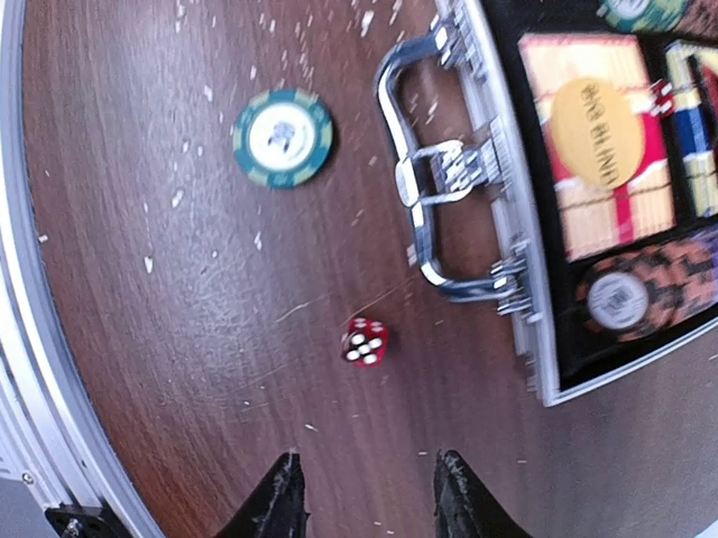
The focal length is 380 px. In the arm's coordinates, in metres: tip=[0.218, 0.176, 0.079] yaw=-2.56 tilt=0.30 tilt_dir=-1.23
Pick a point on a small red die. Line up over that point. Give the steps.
Small red die: pixel (365, 341)
Going straight down, the gripper lands at: (358, 369)
Error right in the image: about 0.003 m
Error up in the image: about 0.019 m
Image right, in the arm's axes = (cos(yaw), sin(yaw)) = (cos(-2.56), sin(-2.56)) = (-0.836, -0.549)
Image up, in the arm's axes = (-sin(yaw), cos(yaw)) = (0.549, -0.836)
Move = error right * image right + error up * image up = 0.003 * (-0.836, -0.549) + 0.019 * (0.549, -0.836) = (0.008, -0.018) m
Target = tip + move = (0.218, 0.176) + (0.008, -0.018) = (0.226, 0.158) m
Distance to move = sqrt(0.008^2 + (-0.018)^2) = 0.01970 m
Lined up already (within 0.02 m)? 0.01970 < 0.02, so yes
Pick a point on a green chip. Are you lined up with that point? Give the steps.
Green chip: pixel (283, 135)
Going straight down, the gripper lands at: (358, 369)
Error right in the image: about -0.027 m
Error up in the image: about 0.101 m
Image right, in the arm's axes = (cos(yaw), sin(yaw)) = (cos(-2.56), sin(-2.56)) = (-0.836, -0.549)
Image up, in the arm's axes = (-sin(yaw), cos(yaw)) = (0.549, -0.836)
Move = error right * image right + error up * image up = -0.027 * (-0.836, -0.549) + 0.101 * (0.549, -0.836) = (0.078, -0.070) m
Target = tip + move = (0.218, 0.176) + (0.078, -0.070) = (0.296, 0.106) m
Distance to move = sqrt(0.078^2 + (-0.070)^2) = 0.105 m
Lined up (within 0.02 m)? 0.105 >= 0.02, so no
